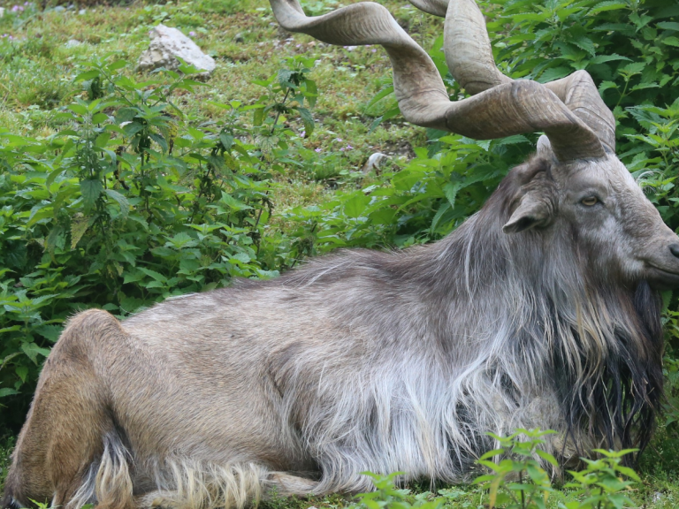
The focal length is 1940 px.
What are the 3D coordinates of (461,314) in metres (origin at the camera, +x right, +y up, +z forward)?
(0.71, -0.35, 11.21)

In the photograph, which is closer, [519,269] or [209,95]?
[519,269]

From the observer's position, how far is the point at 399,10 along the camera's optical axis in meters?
24.9

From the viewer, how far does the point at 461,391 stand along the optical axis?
35.1ft

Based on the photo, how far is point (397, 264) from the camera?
12.1m

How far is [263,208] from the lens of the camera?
1516 cm

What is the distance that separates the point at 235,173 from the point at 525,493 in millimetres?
5909

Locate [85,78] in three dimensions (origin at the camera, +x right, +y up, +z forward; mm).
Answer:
(-1682, 1168, 12867)

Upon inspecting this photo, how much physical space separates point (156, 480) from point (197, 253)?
3.13 metres

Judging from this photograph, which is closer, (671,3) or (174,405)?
(174,405)

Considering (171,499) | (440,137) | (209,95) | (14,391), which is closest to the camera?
(171,499)

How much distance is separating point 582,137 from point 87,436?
3114mm

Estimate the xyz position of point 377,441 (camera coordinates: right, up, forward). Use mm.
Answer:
(209, -1043, 10803)

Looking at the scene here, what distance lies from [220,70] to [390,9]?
2.64m

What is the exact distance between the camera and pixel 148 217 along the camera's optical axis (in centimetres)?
1376

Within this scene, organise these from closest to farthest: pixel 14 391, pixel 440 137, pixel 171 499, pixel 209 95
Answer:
pixel 171 499 → pixel 14 391 → pixel 440 137 → pixel 209 95

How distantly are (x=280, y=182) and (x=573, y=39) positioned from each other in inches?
214

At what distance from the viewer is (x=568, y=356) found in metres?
10.7

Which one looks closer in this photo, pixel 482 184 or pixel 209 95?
pixel 482 184

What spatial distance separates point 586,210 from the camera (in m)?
10.6

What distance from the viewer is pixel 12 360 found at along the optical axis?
12.7 meters

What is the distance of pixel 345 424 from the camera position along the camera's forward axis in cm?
1078

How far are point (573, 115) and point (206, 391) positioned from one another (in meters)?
2.56
